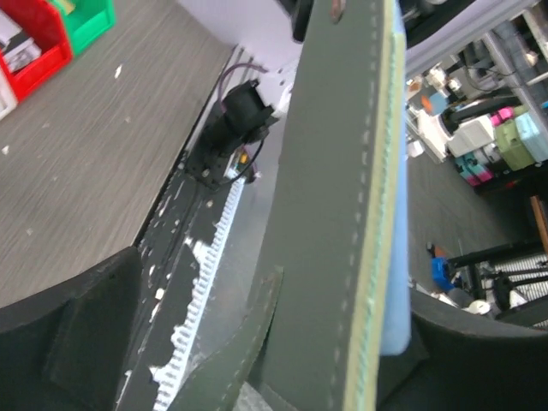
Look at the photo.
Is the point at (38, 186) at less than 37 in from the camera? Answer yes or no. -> Yes.
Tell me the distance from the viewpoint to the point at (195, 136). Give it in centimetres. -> 65.3 cm.
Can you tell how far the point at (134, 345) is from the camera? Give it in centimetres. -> 44.1 cm.
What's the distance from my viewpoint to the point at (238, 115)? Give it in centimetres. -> 57.8 cm.
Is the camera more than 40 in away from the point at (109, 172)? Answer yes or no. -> No.
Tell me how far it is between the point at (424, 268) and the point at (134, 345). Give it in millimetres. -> 3224 mm.
